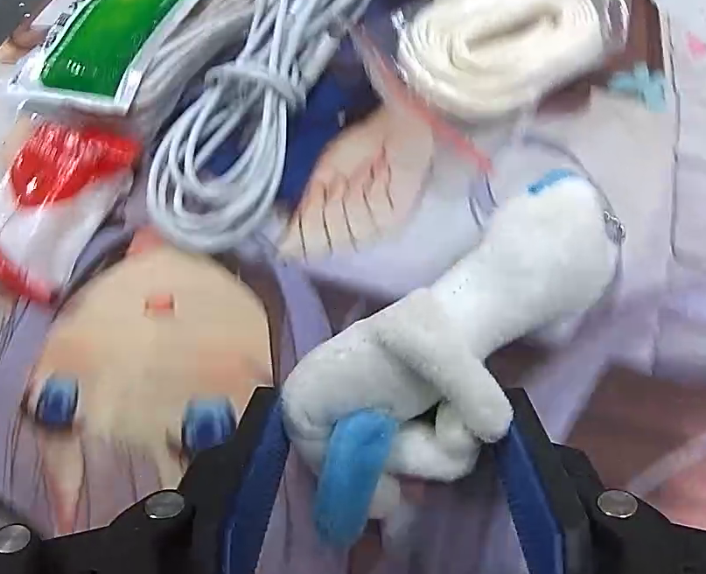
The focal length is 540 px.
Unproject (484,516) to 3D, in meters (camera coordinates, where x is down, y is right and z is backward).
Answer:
(0.056, 0.031, -0.119)

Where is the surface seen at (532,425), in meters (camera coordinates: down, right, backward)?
(0.028, 0.035, -0.100)

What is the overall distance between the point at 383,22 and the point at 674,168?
0.423 ft

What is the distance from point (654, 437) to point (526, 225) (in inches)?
2.57

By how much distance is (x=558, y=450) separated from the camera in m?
0.091

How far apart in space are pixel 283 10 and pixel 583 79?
11.1cm

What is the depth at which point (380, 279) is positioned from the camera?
15.2cm

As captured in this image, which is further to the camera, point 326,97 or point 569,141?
point 326,97

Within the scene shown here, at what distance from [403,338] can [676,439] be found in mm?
80

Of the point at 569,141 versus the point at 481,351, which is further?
the point at 569,141

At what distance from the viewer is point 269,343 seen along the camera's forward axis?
0.149 meters

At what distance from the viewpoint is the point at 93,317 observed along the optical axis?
6.41 inches

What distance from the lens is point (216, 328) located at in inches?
6.05

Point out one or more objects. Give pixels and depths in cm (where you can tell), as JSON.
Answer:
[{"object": "bagged cream rope", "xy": [506, 42]}, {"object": "white plush toy", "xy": [489, 296], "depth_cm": 11.4}]

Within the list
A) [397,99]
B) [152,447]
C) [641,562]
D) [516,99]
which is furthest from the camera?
[397,99]

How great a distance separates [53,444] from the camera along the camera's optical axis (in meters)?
0.145

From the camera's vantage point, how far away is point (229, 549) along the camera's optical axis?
7.3 cm

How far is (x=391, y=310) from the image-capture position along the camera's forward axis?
111 millimetres
